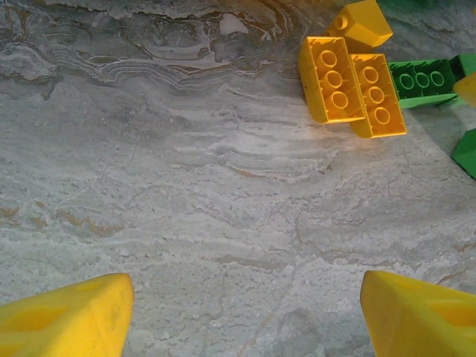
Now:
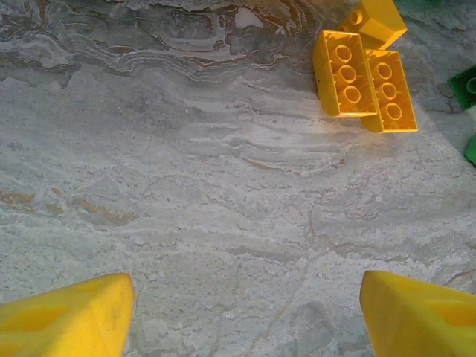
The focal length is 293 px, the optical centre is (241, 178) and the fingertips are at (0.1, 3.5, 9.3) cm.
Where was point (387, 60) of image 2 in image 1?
[373, 64]
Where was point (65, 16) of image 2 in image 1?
[46, 27]
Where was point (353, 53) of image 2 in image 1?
[339, 58]
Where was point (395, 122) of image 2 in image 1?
[384, 127]
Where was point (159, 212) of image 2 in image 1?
[144, 223]
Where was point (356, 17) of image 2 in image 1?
[341, 22]
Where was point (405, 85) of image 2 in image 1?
[392, 88]
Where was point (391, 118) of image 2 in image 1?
[379, 122]
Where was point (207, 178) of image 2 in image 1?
[192, 187]
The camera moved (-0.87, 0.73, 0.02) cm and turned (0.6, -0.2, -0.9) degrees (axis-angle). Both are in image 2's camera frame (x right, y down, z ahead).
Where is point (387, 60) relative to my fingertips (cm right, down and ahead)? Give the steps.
In image 1: (373, 64)
Lens distortion: small
With the camera's turn undone = (373, 64) rotated by (-0.6, 0.2, 0.9) degrees = (375, 69)
Shift in x = 375 − 387 = -12 px
Pixels from centre = 375 − 241 = 134 px
Depth = (focal length × move right − pixels from centre × move ahead) ÷ shift = (293 × (-0.87) − 134 × 0.02) ÷ (-12) = (-254.91 − 2.68) ÷ (-12) = -257.59 ÷ (-12) = 21.5 cm
Right of the camera ≈ 10.9 cm
Down from the camera ≈ -8.8 cm
From the fingertips = (right, down, depth) − fingertips = (10.9, -8.8, 21.5) − (0.1, 3.5, 9.3) = (10.8, -12.3, 12.2) cm
Between the fingers? no
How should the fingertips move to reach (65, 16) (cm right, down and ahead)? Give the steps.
In image 1: (46, 27)
Lens distortion: small
With the camera's turn undone = (46, 27) rotated by (-0.6, 0.2, 0.9) degrees = (51, 28)
Shift in x = 51 − 65 = -14 px
Pixels from centre = 51 − 241 = -190 px
Depth = (focal length × move right − pixels from centre × move ahead) ÷ shift = (293 × (-0.87) − (-190) × 0.02) ÷ (-14) = (-254.91 − (-3.8)) ÷ (-14) = -251.11 ÷ (-14) = 17.9 cm
Right of the camera ≈ -11.0 cm
Down from the camera ≈ -10.1 cm
From the fingertips = (right, down, depth) − fingertips = (-11.0, -10.1, 17.9) − (0.1, 3.5, 9.3) = (-11.1, -13.6, 8.6) cm
Between the fingers? no
